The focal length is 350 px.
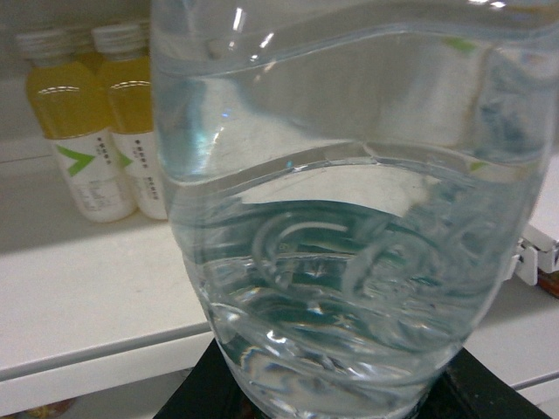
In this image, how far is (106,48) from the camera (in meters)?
0.310

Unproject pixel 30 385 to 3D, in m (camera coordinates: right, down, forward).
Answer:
(-0.185, 0.123, 0.251)

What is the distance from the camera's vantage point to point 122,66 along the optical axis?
310 millimetres

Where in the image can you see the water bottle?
(358, 227)

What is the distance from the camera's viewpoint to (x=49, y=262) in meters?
0.348

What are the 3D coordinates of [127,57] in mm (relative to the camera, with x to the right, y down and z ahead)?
(-141, -141, 309)

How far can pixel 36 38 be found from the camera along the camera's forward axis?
0.313 meters

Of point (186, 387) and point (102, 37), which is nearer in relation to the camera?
point (186, 387)

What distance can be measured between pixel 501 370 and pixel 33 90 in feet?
2.299

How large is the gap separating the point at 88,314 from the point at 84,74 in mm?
216

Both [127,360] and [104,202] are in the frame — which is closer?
[127,360]

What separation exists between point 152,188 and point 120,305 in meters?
0.121

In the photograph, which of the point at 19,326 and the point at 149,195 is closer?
the point at 19,326

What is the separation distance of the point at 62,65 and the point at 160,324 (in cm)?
25.4

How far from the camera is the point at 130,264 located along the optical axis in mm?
336

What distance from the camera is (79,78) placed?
1.040 ft

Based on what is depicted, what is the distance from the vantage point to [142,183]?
354 millimetres

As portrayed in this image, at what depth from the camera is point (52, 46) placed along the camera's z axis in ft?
1.053
